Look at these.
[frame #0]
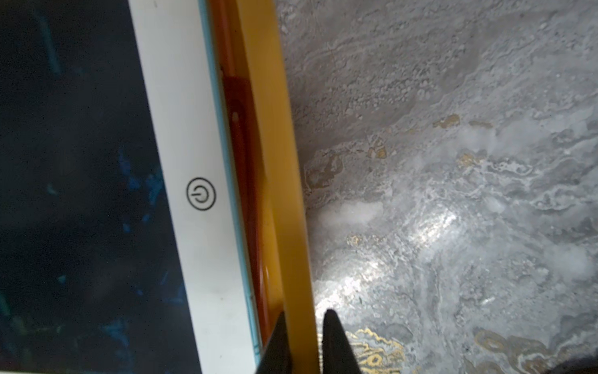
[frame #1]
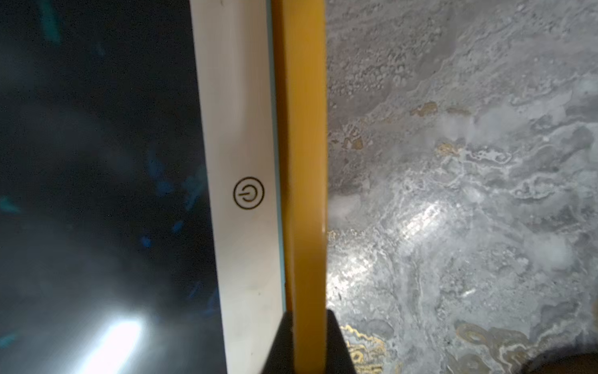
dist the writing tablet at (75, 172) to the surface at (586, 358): 10 inches
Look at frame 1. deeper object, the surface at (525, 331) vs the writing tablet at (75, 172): the surface at (525, 331)
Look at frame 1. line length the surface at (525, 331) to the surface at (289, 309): 5 inches
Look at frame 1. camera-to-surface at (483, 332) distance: 6 inches
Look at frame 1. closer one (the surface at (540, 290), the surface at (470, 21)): the surface at (470, 21)
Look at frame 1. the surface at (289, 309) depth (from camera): 4 inches
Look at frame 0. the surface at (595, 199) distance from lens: 5 inches
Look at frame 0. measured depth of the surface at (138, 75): 4 inches
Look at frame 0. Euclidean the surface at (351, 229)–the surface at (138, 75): 4 inches
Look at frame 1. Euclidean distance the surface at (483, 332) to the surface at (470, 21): 6 inches
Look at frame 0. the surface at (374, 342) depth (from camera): 6 inches
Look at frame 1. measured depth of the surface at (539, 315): 5 inches
